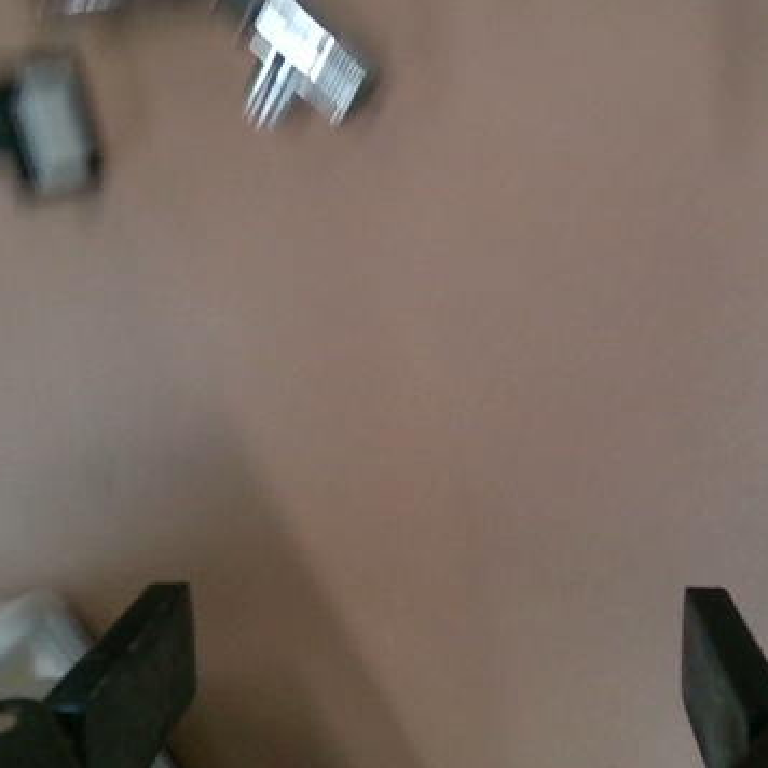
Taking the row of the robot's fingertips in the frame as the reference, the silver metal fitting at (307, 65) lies above it.
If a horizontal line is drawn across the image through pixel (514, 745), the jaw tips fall above it.
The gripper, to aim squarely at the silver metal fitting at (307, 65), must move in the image up.
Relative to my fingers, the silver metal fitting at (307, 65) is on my left.
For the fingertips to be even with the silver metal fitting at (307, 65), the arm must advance 13.5 centimetres.
